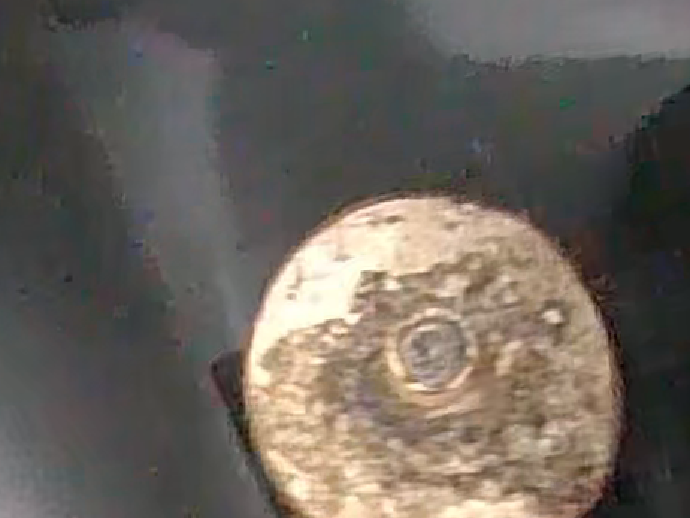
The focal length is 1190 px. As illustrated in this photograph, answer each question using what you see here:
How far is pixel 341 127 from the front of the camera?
659mm

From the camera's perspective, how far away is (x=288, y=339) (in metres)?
0.459

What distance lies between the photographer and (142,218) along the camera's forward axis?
0.658 m

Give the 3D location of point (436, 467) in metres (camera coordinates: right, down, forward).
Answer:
(0.034, 0.077, 0.445)

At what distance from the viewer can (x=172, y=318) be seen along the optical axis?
661 mm

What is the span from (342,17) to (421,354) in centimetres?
26.7

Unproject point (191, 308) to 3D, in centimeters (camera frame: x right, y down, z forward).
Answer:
(-8.5, 2.7, 66.1)

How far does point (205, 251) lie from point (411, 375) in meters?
0.260

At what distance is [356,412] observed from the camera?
1.472ft

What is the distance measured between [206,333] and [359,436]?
0.232 m

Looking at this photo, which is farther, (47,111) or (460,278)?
(47,111)

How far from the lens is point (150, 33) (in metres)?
0.641

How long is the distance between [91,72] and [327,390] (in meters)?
0.276

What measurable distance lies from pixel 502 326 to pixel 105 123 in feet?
0.939

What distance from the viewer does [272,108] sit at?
0.657 meters

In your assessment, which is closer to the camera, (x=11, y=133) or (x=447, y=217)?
(x=447, y=217)

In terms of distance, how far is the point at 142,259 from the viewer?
0.659m

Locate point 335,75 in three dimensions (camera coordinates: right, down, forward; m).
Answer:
(-0.005, -0.101, 0.654)

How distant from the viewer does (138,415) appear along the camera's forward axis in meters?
0.653

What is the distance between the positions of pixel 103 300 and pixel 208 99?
125 mm

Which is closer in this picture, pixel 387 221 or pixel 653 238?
pixel 387 221
